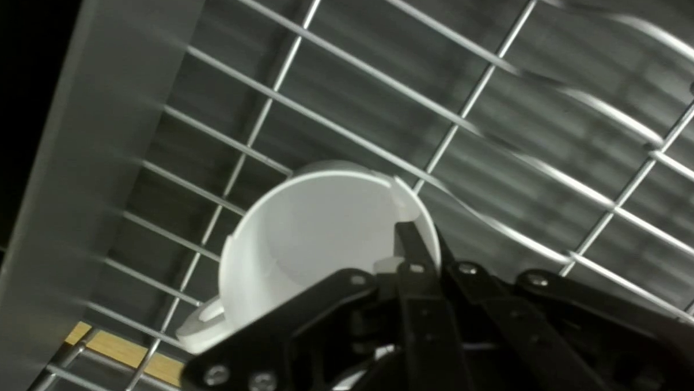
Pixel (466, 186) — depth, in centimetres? 24.1 cm
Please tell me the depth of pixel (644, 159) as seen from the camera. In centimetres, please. 23.7 cm
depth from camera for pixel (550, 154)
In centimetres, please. 23.6 cm
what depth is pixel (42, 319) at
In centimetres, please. 17.3 cm
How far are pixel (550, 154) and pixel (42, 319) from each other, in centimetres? 25.7 cm
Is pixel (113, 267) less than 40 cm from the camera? yes
